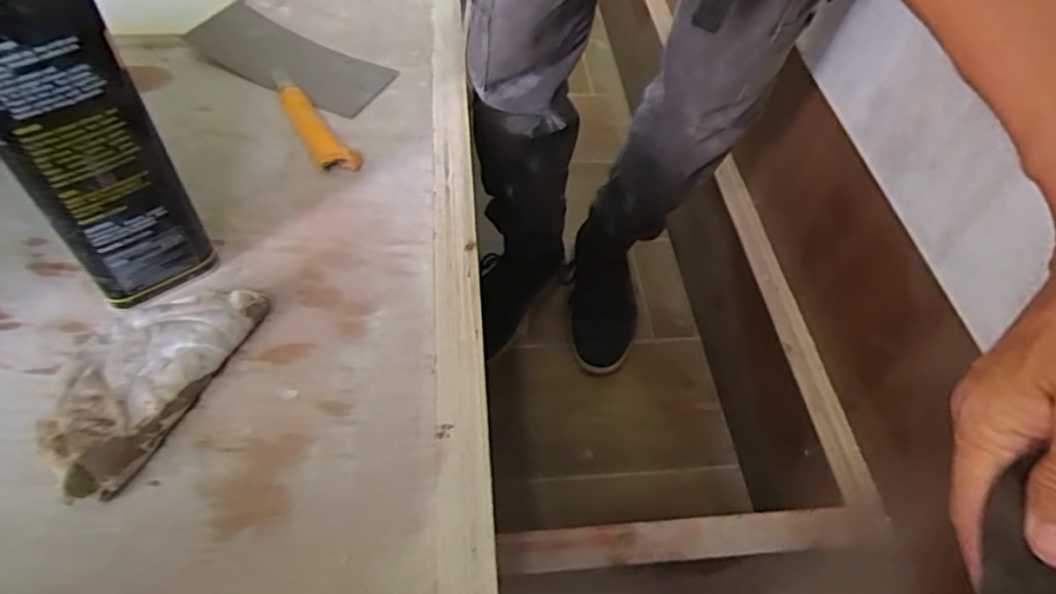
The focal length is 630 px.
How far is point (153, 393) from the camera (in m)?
0.439
